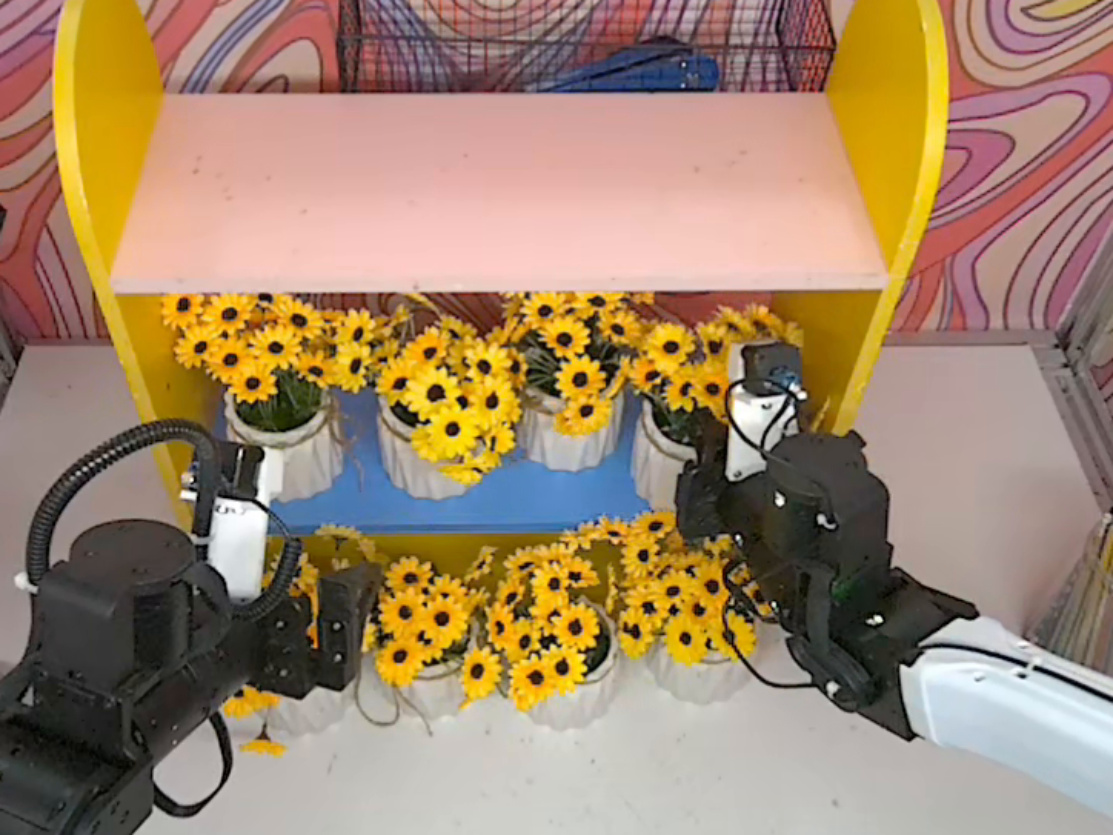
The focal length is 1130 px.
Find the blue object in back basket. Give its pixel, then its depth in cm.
(661, 66), 90.3 cm
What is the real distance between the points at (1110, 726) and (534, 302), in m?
0.48
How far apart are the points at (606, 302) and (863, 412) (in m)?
0.20
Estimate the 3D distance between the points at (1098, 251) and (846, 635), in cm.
76.6
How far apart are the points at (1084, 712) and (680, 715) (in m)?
0.45
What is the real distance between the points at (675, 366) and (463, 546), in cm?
22.7
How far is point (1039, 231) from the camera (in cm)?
117.3
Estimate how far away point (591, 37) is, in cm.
99.9
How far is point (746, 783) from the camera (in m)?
0.92
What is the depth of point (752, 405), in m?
0.72
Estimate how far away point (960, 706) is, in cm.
58.5
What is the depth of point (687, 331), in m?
0.81
